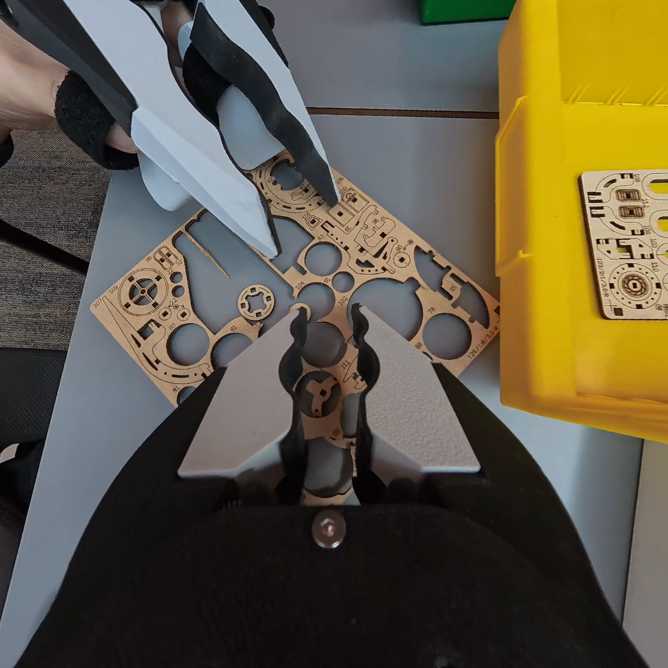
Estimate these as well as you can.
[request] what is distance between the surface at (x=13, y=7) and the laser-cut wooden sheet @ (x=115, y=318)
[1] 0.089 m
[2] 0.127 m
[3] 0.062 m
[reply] 2
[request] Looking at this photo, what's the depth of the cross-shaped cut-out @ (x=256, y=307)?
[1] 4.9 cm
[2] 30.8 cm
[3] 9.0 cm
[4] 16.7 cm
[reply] 4
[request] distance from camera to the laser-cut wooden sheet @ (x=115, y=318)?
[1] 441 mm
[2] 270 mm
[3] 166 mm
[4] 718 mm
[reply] 3
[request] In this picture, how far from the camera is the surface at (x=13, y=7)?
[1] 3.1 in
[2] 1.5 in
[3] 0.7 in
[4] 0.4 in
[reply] 1
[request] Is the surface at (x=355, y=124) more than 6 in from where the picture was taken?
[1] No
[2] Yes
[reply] 2
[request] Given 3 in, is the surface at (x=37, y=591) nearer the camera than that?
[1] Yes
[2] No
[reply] 2
